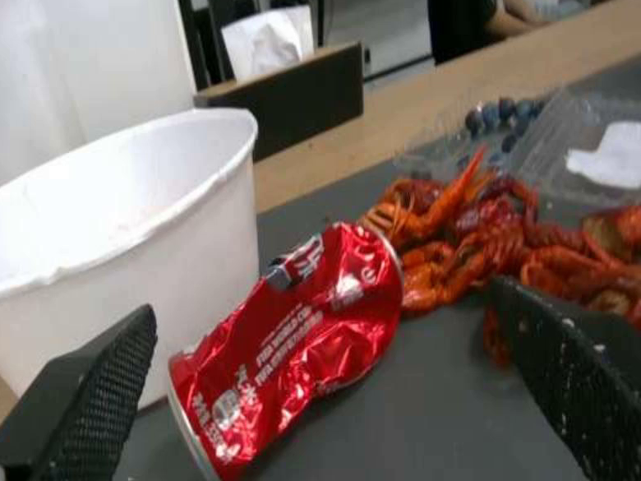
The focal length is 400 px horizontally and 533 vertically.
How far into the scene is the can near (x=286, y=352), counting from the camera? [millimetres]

192 millimetres

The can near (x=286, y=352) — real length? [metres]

0.128 metres

